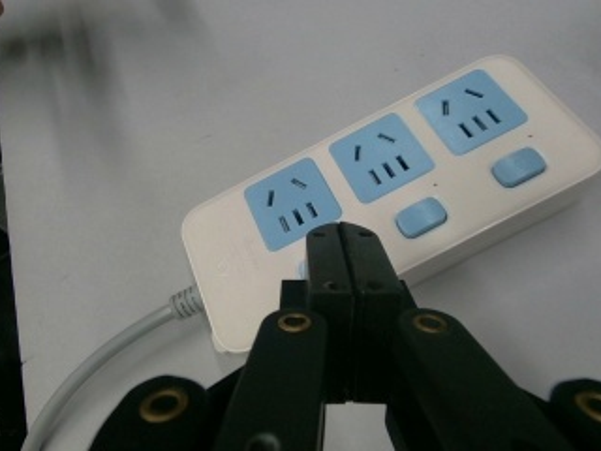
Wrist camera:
Of the surface at (329, 100) and the surface at (295, 339), which one is farther from the camera?
Answer:
The surface at (329, 100) is farther.
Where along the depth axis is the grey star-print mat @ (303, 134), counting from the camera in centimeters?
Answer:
I can't find the grey star-print mat in this picture.
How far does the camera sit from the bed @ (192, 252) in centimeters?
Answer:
This image doesn't seem to have a bed in it.
How far is the surface at (85, 273) from me, looking through this camera in centimeters?
Answer:
21.9 centimeters or so.
